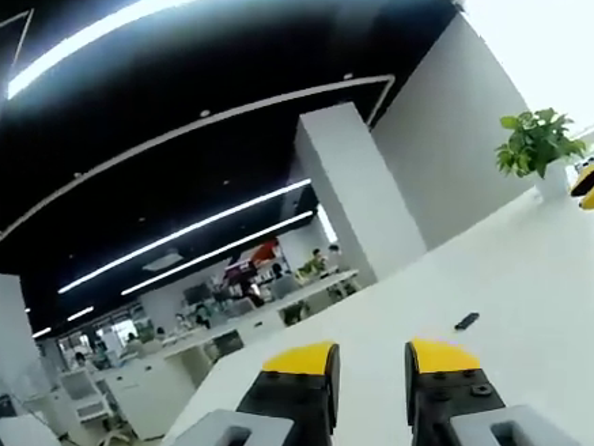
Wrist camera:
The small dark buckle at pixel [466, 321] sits 0.4 meters from the camera.
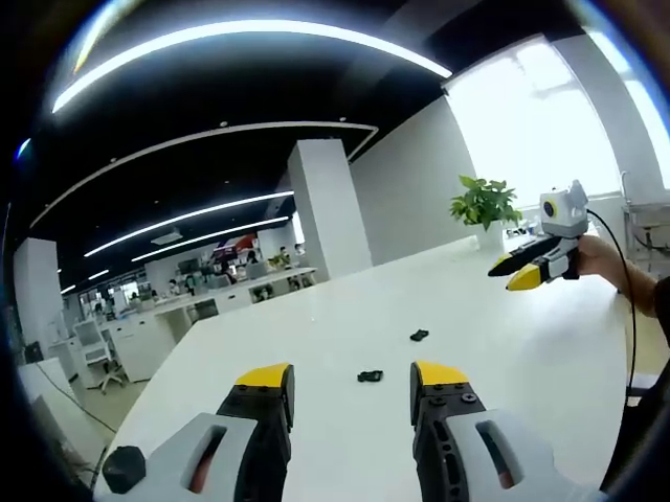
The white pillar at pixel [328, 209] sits 3.0 meters from the camera.
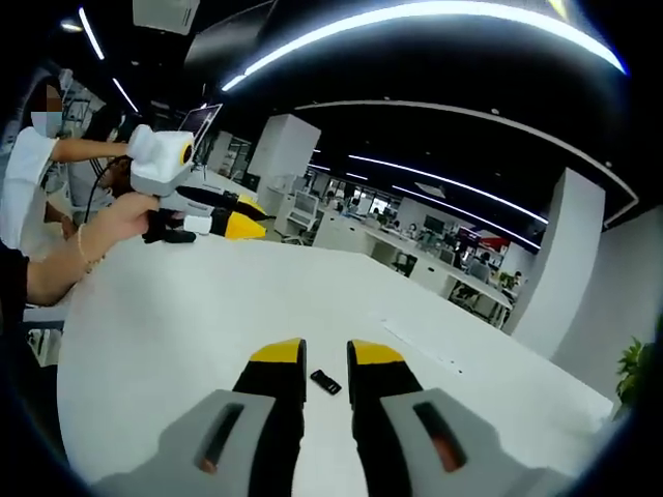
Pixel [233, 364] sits 0.2 meters from the camera.
